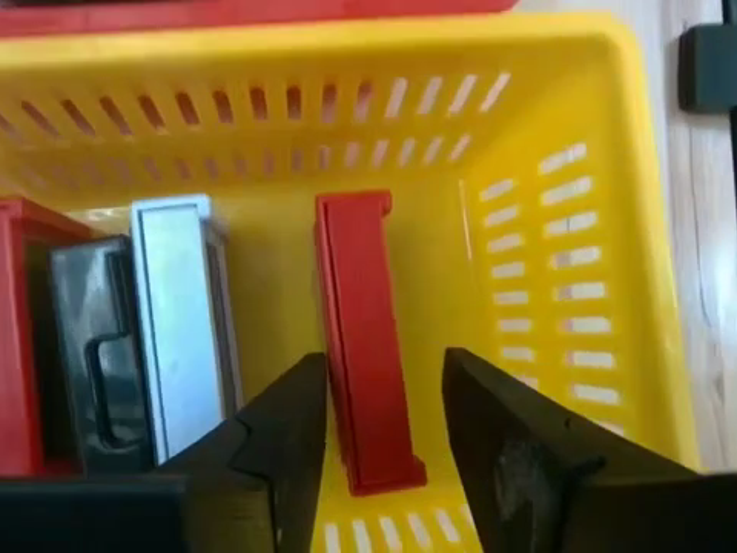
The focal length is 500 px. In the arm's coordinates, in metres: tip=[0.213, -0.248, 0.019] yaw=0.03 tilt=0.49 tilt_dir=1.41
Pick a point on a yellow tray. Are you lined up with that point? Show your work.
Yellow tray: pixel (475, 114)
Going straight down, the gripper lands at: (390, 368)
Gap right in the picture ≈ 0.019 m
Gap up in the picture ≈ 0.055 m
Picture right, in the arm's axes = (cos(yaw), sin(yaw)) = (cos(0.03), sin(0.03)) = (1.000, 0.030)
Picture up, in the arm's axes = (-sin(yaw), cos(yaw)) = (-0.030, 1.000)
Move = gap right × picture right + gap up × picture up = 0.019 × (1.000, 0.030) + 0.055 × (-0.030, 1.000) = (0.017, 0.056) m
Target = tip + move = (0.213, -0.248) + (0.017, 0.056) = (0.230, -0.192) m
Length of the move = √(0.017² + 0.056²) = 0.059 m
Lined up (within 0.02 m)? 0.059 ≥ 0.02, so no
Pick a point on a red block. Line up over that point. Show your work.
Red block: pixel (387, 469)
Going straight down, the gripper lands at: (390, 368)
Gap right in the picture ≈ -0.003 m
Gap up in the picture ≈ -0.019 m
Picture right, in the arm's axes = (cos(yaw), sin(yaw)) = (cos(0.03), sin(0.03)) = (1.000, 0.030)
Picture up, in the arm's axes = (-sin(yaw), cos(yaw)) = (-0.030, 1.000)
Move = gap right × picture right + gap up × picture up = -0.003 × (1.000, 0.030) + (-0.019) × (-0.030, 1.000) = (-0.002, -0.019) m
Target = tip + move = (0.213, -0.248) + (-0.002, -0.019) = (0.211, -0.267) m
Length of the move = √((-0.002)² + (-0.019)²) = 0.019 m
Lined up to begin with (within 0.02 m)? 0.019 < 0.02, so yes
